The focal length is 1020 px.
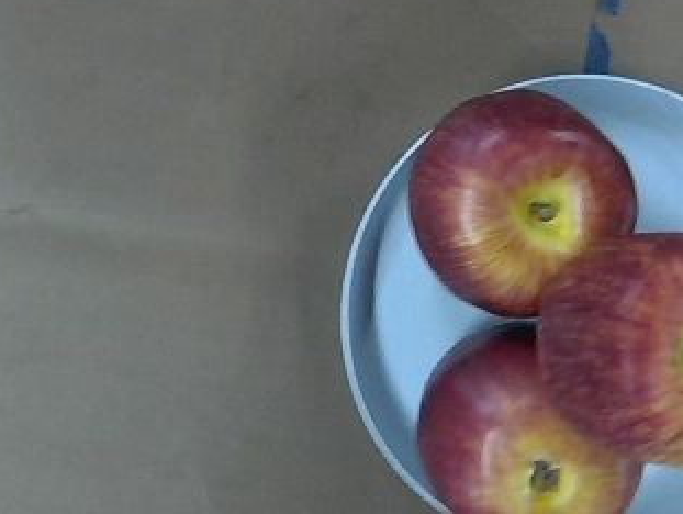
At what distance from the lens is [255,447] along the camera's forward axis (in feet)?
1.311

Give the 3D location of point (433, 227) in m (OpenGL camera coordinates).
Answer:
(0.030, 0.010, -0.336)

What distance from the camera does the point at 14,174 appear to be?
1.253 feet

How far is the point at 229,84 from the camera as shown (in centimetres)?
38.5

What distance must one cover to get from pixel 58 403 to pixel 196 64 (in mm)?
140

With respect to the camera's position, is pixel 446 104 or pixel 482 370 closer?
pixel 482 370

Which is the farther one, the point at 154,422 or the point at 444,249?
the point at 154,422

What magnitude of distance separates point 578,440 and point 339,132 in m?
0.144

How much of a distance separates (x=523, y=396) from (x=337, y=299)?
0.090m

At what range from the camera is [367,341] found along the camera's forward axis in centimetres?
39.1

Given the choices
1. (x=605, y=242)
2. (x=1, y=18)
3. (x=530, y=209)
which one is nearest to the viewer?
(x=605, y=242)

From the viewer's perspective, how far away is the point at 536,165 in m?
0.328

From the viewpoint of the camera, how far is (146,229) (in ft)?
1.272

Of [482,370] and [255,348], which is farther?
[255,348]

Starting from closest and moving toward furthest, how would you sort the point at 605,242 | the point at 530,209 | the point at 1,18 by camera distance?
the point at 605,242 → the point at 530,209 → the point at 1,18

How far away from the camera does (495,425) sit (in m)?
0.337

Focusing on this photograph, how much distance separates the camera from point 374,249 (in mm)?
387

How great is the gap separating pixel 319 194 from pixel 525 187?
0.093m

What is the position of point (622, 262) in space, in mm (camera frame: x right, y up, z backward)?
(78, -1, -284)

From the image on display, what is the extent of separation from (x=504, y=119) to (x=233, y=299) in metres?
0.128

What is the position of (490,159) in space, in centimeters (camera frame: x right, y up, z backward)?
(4.8, 3.2, -32.8)

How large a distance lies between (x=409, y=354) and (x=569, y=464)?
0.083m

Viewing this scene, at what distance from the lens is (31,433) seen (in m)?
0.392
